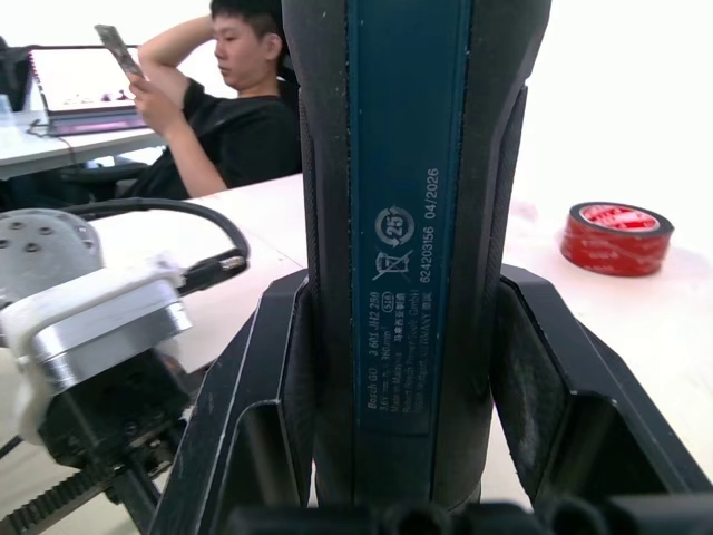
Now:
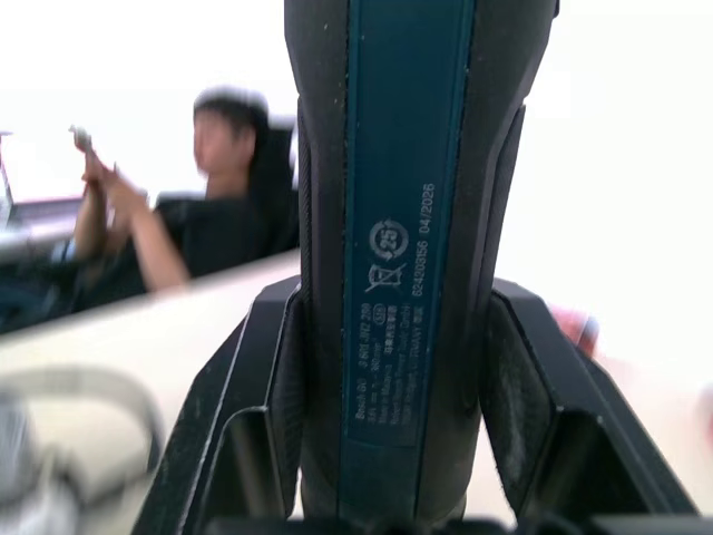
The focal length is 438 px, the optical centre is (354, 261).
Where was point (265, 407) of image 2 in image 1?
on the gripper
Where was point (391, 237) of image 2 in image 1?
moved
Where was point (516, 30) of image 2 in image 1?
on the gripper
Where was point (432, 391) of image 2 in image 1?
on the gripper
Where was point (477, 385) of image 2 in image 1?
on the gripper
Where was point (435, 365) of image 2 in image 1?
on the gripper
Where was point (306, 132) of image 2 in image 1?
on the gripper
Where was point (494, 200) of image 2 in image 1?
on the gripper
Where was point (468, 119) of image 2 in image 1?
on the gripper
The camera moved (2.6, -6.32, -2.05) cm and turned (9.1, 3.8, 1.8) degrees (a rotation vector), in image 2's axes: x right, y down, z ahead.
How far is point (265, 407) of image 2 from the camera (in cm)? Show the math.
Match in image 1: it moves with the camera, so can't triangulate
Depth by eye: about 5.7 cm
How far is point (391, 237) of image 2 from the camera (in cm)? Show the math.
Match in image 1: it moved, so can't triangulate
Depth by eye: about 6.5 cm
